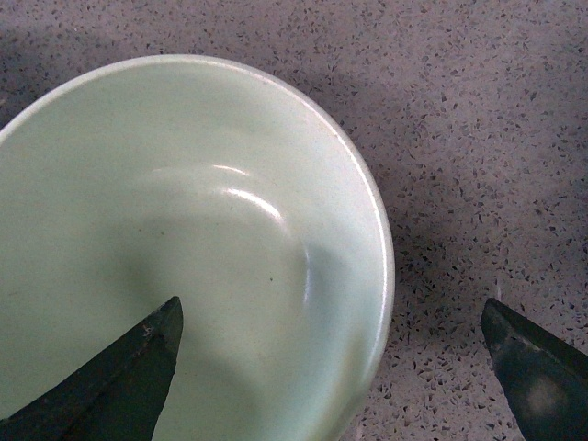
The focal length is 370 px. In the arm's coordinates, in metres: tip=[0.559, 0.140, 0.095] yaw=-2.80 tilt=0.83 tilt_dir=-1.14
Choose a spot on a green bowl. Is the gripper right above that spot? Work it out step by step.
Green bowl: pixel (163, 176)
Spot straight below the gripper: (324, 314)
Error right in the image ≈ -0.061 m
Error up in the image ≈ 0.052 m
Image right, in the arm's axes = (cos(yaw), sin(yaw)) = (cos(-2.80), sin(-2.80)) = (-0.942, -0.335)
Image up, in the arm's axes = (-sin(yaw), cos(yaw)) = (0.335, -0.942)
Move = error right × image right + error up × image up = -0.061 × (-0.942, -0.335) + 0.052 × (0.335, -0.942) = (0.075, -0.029) m
New position = tip + move = (0.559, 0.140) + (0.075, -0.029) = (0.634, 0.111) m
Distance to move = √(0.075² + (-0.029)²) = 0.080 m
Lined up (within 0.02 m)? 0.080 ≥ 0.02, so no
